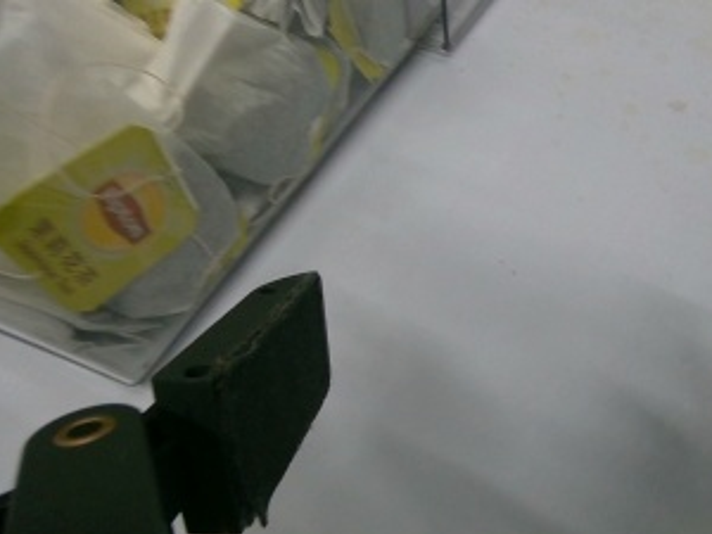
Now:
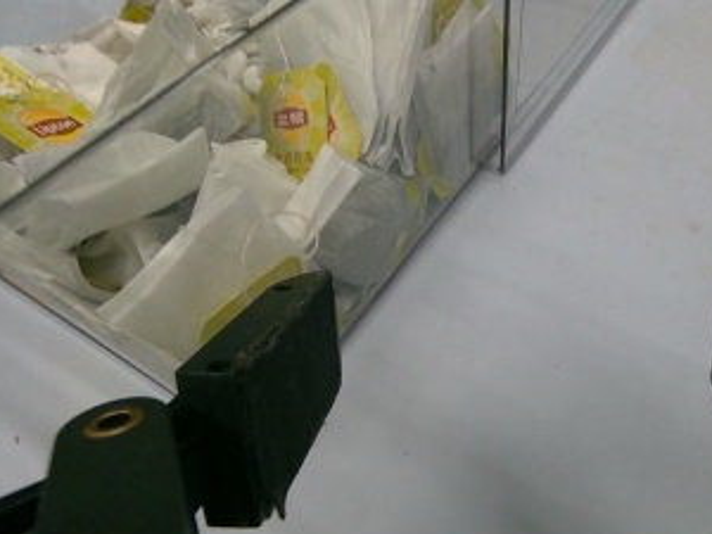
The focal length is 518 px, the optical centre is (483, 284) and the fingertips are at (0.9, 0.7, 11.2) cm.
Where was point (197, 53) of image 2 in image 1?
out of view
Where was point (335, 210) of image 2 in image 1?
[204, 69]
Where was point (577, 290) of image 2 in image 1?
[541, 184]
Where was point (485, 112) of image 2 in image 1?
out of view
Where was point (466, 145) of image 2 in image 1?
[398, 14]
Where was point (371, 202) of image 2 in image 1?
[267, 72]
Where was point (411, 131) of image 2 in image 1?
out of view
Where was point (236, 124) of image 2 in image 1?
out of view
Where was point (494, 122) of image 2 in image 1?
out of view
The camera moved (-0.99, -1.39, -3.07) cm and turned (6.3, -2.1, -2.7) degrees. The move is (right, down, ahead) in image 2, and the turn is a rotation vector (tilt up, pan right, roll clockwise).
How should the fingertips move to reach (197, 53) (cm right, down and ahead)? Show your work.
Same point in image 1: out of view, so can't triangulate
Depth by eye ≈ 13.6 cm
Right of the camera = (x - centre x) · depth / focal length = (197 - 483) · 13.6 / 518 = -7.5 cm
Down from the camera = (y - centre y) · depth / focal length = (53 - 284) · 13.6 / 518 = -6.1 cm
Offset = (right, down, depth) - fingertips = (-7.5, -6.1, 13.6) - (0.9, 0.7, 11.2) = (-8.4, -6.8, 2.4) cm
Would the fingertips close on that exact spot? no
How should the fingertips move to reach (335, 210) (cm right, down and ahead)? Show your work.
Same point in image 1: (204, 69)
Lens distortion: small
With the camera's turn undone = (204, 69) rotated by (-6.3, 2.1, 2.7) degrees = (247, 125)
Shift in x = 247 - 335 = -88 px
Pixels from centre = 247 - 483 = -236 px
Depth = (focal length · move right - pixels from centre · move ahead) / shift = (518 · (-0.99) - (-236) · (-3.07)) / (-88) = (-512.82 - 724.52) / (-88) = -1237.34 / (-88) = 14.1 cm
Right of the camera = (x - centre x) · depth / focal length = (335 - 483) · 14.1 / 518 = -4.0 cm
Down from the camera = (y - centre y) · depth / focal length = (210 - 284) · 14.1 / 518 = -2.0 cm
Offset = (right, down, depth) - fingertips = (-4.0, -2.0, 14.1) - (0.9, 0.7, 11.2) = (-4.9, -2.7, 2.9) cm
Would the fingertips close on that exact spot? no
